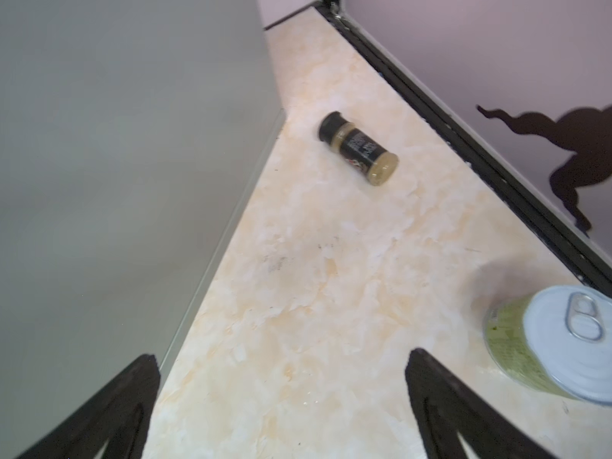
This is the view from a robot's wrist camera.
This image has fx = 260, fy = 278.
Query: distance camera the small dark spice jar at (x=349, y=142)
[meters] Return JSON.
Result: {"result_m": 0.319}
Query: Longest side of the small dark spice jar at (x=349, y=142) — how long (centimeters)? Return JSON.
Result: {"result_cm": 10.9}
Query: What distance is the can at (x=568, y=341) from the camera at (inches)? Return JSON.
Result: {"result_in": 7.3}
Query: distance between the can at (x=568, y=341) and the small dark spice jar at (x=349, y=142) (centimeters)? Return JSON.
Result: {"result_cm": 25.0}
